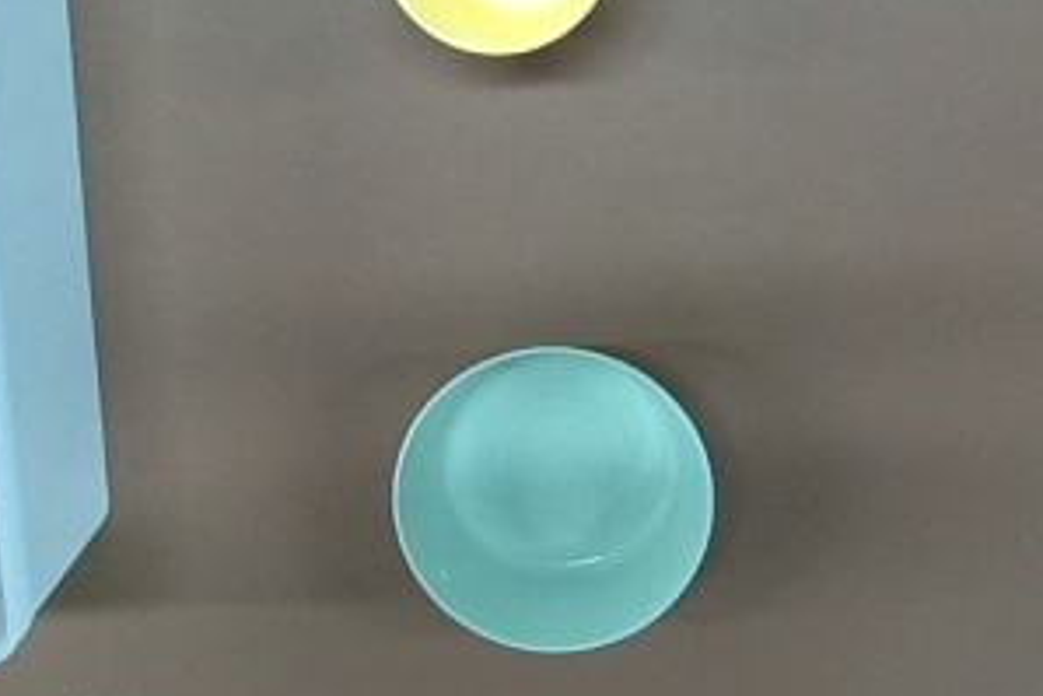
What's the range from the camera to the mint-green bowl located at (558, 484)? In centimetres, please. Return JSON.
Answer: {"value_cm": 55.3}
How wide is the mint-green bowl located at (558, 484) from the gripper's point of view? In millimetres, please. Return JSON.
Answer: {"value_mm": 123}
